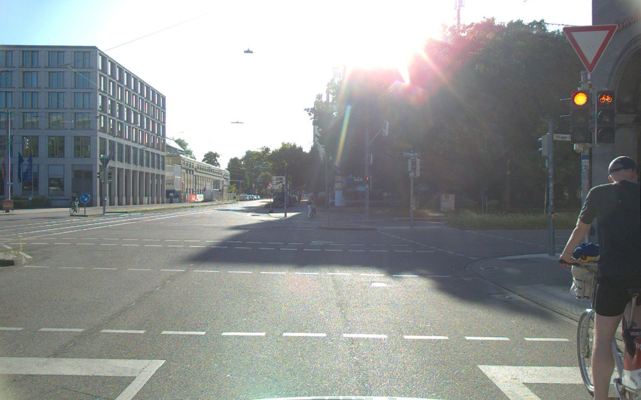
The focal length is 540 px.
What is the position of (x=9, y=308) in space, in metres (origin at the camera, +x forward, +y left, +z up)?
(7.33, 4.30, -1.45)

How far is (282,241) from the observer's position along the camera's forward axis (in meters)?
18.6

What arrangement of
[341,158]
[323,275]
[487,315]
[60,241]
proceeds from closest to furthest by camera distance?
1. [487,315]
2. [323,275]
3. [60,241]
4. [341,158]

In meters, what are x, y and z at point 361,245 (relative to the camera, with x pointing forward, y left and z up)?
(17.83, -1.16, -1.54)

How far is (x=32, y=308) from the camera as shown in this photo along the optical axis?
729 centimetres

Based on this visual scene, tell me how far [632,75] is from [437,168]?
33008 millimetres

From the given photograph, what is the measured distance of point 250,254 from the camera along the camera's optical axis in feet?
48.2

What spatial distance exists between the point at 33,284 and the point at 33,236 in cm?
1219

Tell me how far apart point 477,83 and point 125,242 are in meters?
33.2

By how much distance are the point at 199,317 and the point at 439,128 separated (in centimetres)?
3748

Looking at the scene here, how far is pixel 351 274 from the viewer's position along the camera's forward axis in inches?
439

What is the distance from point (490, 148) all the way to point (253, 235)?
36.7 m

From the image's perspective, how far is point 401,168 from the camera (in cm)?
4435

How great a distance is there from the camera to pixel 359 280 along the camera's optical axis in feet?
34.6

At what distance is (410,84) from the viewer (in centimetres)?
4409

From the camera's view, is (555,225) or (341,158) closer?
(555,225)

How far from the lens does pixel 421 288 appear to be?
31.8ft

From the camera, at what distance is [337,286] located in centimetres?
970

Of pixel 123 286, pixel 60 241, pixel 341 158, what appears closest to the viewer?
pixel 123 286

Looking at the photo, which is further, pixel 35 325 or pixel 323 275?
pixel 323 275

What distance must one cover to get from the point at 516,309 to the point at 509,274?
3571 mm

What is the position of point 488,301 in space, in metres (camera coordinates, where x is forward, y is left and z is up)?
(8.56, -2.58, -1.58)
